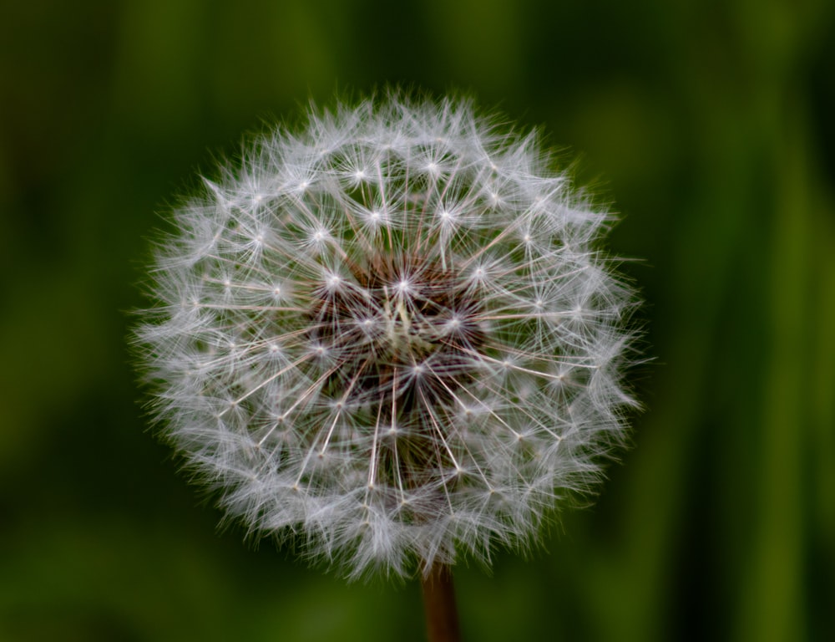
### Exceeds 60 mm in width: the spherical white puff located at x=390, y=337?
no

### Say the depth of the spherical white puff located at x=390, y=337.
9.5 cm

